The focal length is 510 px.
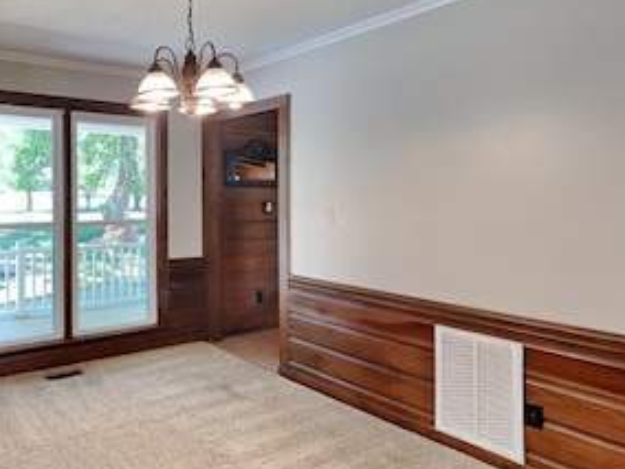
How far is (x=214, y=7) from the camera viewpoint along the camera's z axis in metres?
3.00

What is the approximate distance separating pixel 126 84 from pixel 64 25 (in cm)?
124

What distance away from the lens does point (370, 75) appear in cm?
355

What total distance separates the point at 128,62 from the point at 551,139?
2.98 meters

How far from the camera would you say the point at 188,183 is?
4726mm

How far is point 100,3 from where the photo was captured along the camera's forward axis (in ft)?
8.89

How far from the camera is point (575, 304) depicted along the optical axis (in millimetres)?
2845

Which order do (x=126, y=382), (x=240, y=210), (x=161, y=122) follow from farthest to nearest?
1. (x=240, y=210)
2. (x=161, y=122)
3. (x=126, y=382)

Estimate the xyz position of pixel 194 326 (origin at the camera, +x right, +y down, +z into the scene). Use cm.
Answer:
(-117, 89, 481)

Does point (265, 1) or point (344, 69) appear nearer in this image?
point (265, 1)

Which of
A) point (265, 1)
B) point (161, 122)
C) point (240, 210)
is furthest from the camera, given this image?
point (240, 210)

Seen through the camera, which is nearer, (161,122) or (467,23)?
(467,23)

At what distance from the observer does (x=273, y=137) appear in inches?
221

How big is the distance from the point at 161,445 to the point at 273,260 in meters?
3.06

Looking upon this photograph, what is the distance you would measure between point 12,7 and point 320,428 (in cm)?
310

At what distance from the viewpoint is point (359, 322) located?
142 inches

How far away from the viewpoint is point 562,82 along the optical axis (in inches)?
112

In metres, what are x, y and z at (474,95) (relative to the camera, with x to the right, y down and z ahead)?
(0.78, -0.75, 3.12)

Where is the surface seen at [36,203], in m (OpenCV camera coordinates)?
(-2.34, -0.26, 3.86)

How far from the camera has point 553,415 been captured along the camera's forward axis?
2882mm

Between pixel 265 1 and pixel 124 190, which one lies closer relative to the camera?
pixel 265 1

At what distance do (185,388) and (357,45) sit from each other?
2.64 meters

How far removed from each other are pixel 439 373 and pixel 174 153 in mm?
2823
